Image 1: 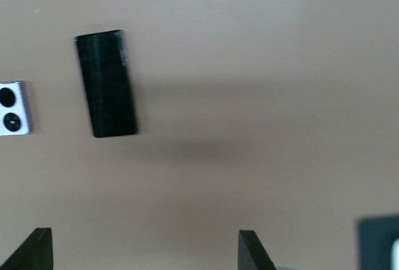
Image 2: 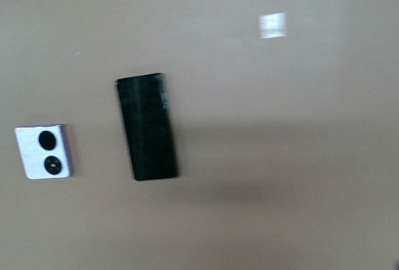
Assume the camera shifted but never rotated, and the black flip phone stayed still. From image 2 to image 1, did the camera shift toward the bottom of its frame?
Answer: yes
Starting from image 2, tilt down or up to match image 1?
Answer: down
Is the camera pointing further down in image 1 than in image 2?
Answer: yes
